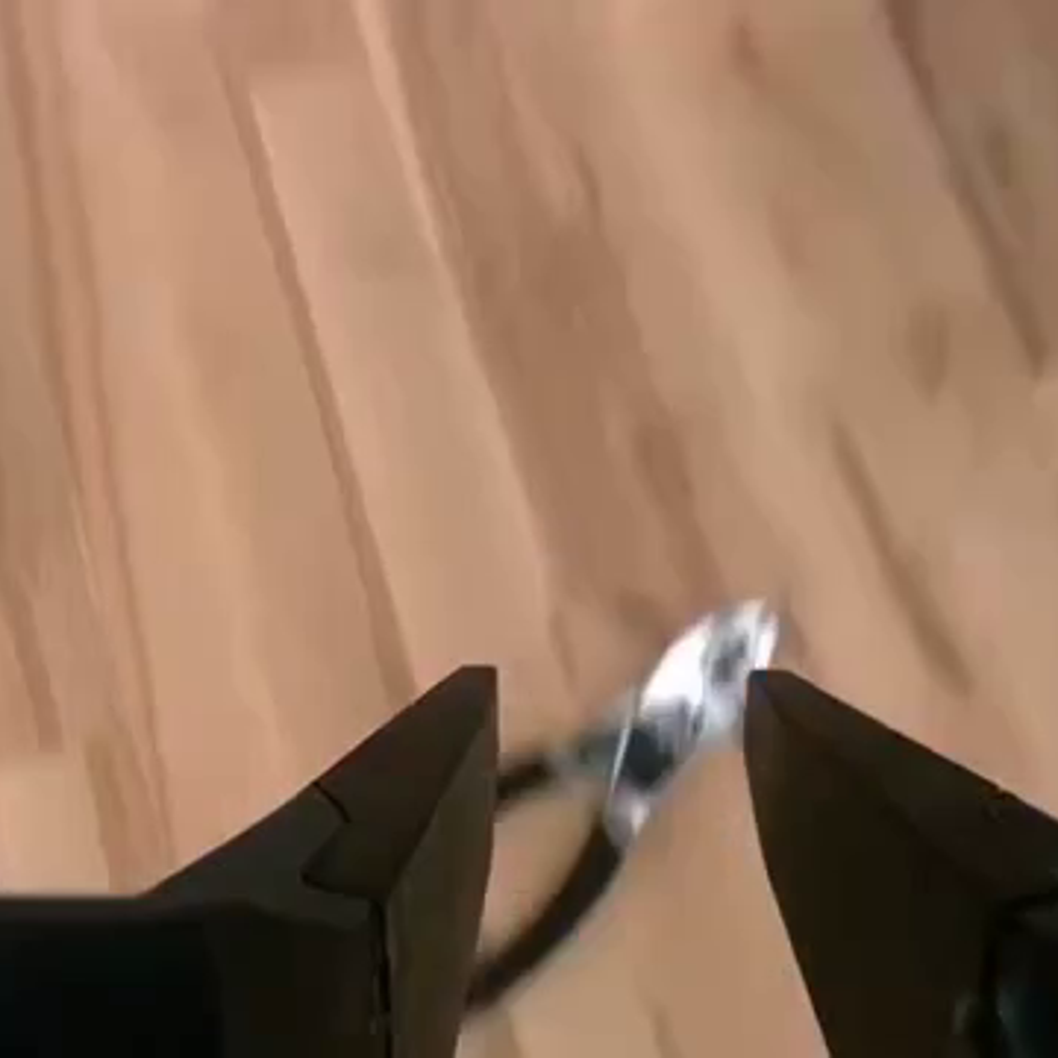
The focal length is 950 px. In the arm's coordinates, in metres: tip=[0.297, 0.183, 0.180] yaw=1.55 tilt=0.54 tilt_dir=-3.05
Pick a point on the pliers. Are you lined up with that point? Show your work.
Pliers: pixel (636, 768)
Spot straight below the gripper: (613, 697)
Error right in the picture ≈ 0.006 m
Error up in the picture ≈ -0.021 m
Picture right, in the arm's axes = (cos(yaw), sin(yaw)) = (cos(1.55), sin(1.55)) = (0.021, 1.000)
Picture up, in the arm's axes = (-sin(yaw), cos(yaw)) = (-1.000, 0.021)
Move = error right · picture right + error up · picture up = 0.006 · (0.021, 1.000) + (-0.021) · (-1.000, 0.021) = (0.021, 0.006) m
Target = tip + move = (0.297, 0.183) + (0.021, 0.006) = (0.318, 0.189) m
Length of the move = √(0.021² + 0.006²) = 0.022 m
Lined up (within 0.02 m)? 0.022 ≥ 0.02, so no
